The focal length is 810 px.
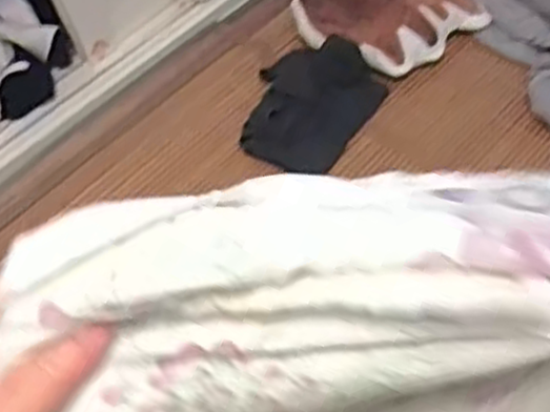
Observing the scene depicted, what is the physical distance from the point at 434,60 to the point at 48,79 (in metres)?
0.560

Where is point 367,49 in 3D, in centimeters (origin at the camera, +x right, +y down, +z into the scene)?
(13.7, -23.2, 118.1)

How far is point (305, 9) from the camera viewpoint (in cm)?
122.6

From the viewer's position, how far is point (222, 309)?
0.956 feet

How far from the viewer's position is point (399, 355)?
314 millimetres

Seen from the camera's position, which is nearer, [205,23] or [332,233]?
[332,233]

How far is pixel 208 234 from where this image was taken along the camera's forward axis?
11.30 inches

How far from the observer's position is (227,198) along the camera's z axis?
0.983ft

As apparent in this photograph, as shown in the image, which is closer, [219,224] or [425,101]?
[219,224]

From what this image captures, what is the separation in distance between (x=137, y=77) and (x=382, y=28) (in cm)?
37.1

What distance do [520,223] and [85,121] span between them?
97.4cm

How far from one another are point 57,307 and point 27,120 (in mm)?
936

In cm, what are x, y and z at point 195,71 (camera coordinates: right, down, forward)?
(-12.0, -20.3, 122.6)

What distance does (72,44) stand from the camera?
1.179 metres

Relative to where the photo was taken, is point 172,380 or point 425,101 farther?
point 425,101

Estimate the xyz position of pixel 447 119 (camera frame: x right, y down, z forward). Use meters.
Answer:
(0.251, -0.127, 1.155)

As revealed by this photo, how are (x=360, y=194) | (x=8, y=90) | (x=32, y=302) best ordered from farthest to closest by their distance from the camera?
(x=8, y=90) → (x=360, y=194) → (x=32, y=302)

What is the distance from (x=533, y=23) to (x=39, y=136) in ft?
2.473

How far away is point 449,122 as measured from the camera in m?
1.154

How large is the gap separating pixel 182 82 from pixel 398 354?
3.141 ft

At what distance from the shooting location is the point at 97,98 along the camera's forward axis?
1194 mm

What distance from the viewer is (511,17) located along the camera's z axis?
4.003 feet

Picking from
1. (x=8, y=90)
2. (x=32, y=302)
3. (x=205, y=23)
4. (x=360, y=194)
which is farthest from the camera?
(x=205, y=23)
